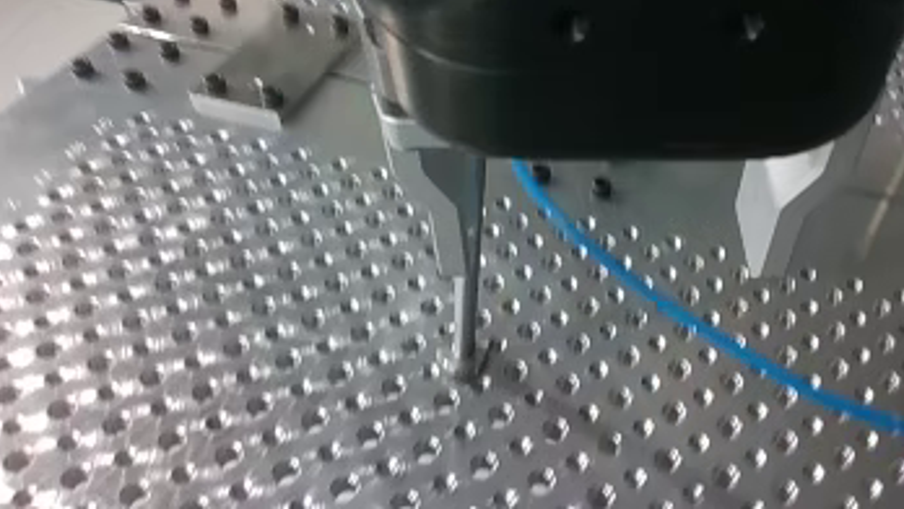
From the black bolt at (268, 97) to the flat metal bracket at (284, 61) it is 4.2 cm.
